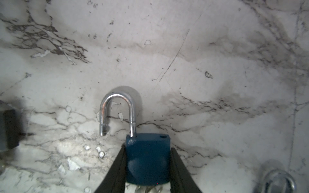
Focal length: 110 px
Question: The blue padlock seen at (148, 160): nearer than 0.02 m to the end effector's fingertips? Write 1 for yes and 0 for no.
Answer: 1

